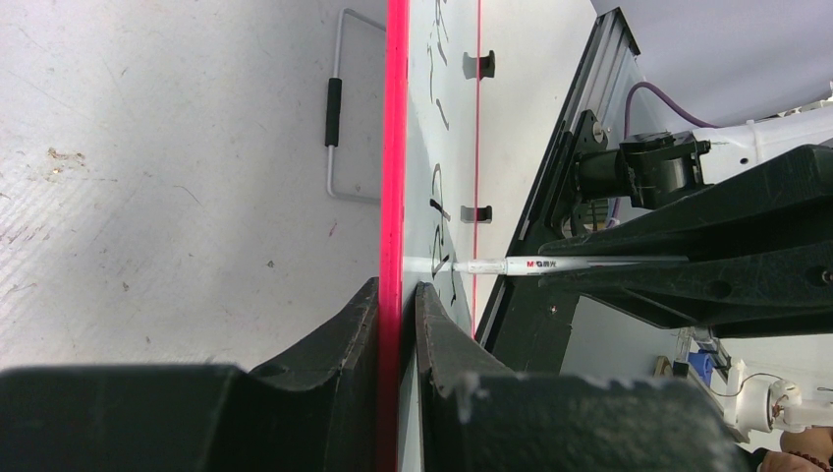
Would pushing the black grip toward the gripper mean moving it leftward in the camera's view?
no
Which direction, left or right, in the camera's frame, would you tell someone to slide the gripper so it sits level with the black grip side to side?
left
